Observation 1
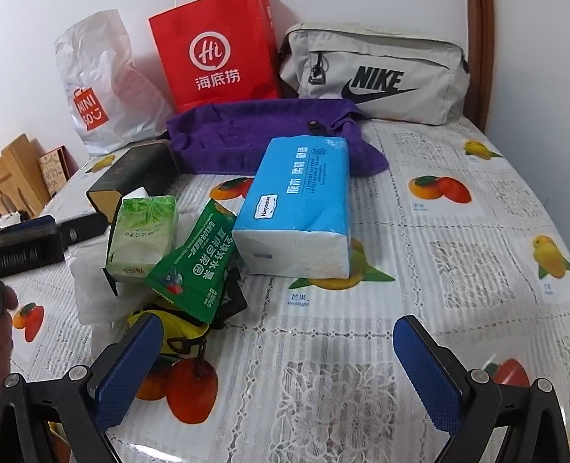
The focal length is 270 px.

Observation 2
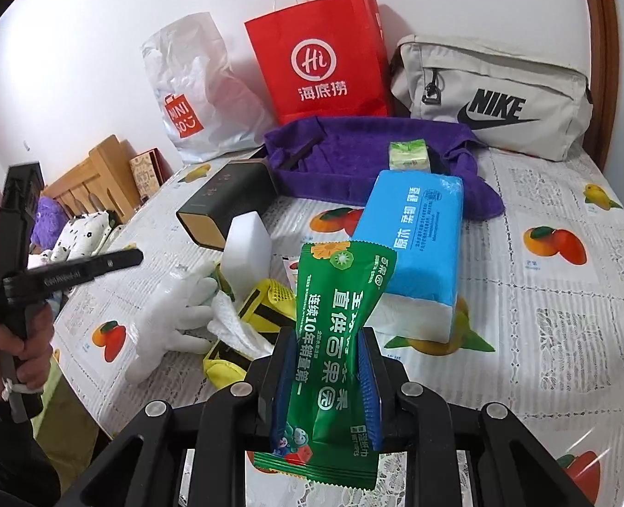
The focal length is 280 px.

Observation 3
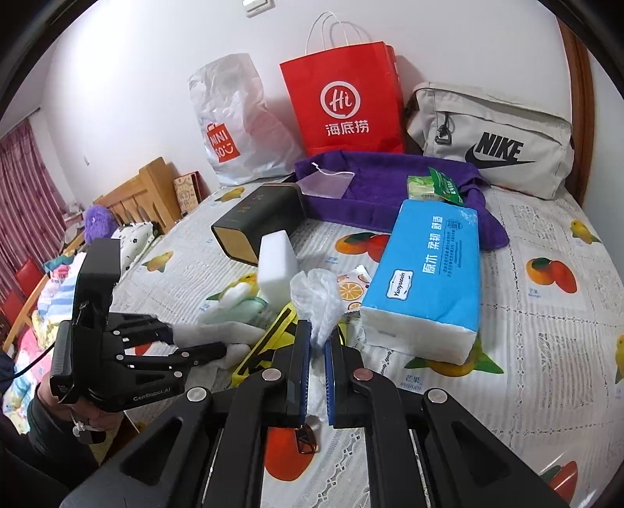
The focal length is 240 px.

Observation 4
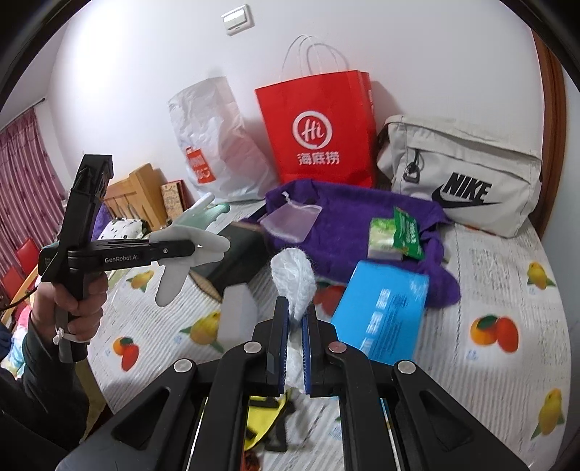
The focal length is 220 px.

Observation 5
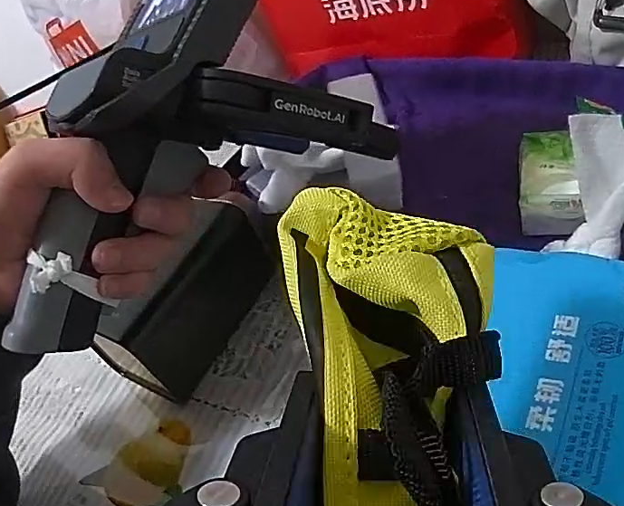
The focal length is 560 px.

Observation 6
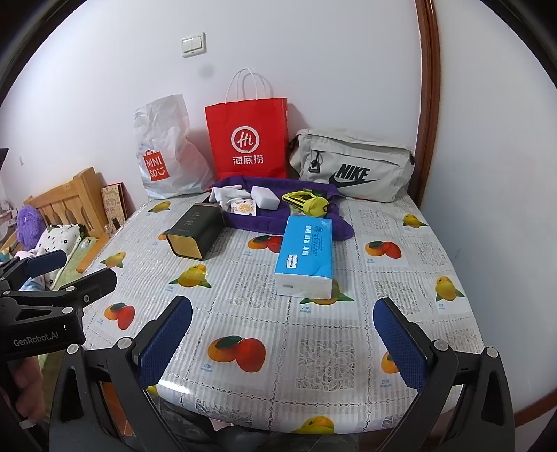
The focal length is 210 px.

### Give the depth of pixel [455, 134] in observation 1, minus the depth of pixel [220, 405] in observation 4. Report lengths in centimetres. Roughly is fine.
36

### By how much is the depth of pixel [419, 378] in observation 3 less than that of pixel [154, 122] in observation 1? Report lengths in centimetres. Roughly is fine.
35

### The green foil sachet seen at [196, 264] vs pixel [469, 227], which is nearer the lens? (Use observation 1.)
green foil sachet seen at [196, 264]

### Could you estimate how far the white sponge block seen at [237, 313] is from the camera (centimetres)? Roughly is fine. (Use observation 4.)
24

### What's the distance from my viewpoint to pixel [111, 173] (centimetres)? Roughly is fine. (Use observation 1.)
30

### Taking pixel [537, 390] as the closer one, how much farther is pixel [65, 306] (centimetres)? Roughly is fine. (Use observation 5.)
5

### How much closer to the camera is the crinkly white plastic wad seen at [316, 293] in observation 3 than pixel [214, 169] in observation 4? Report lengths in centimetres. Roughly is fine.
36

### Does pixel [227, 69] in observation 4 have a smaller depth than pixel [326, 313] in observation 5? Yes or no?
No.

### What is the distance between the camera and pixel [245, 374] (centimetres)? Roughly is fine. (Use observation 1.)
17

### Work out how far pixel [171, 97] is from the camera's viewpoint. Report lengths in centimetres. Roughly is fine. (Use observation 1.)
54

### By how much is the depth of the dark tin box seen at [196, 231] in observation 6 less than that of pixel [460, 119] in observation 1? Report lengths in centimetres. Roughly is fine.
6

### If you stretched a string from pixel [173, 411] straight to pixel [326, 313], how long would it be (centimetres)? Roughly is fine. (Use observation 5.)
24

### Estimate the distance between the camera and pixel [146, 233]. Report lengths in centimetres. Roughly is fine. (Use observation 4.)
112

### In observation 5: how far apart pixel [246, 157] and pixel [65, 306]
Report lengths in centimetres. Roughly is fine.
22

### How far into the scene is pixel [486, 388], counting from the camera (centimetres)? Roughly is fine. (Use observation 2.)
16

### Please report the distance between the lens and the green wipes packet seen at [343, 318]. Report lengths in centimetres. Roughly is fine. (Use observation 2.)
12

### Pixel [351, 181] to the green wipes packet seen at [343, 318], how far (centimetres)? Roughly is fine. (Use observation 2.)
24

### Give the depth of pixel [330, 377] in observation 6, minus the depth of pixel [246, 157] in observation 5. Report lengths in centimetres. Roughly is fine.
-18

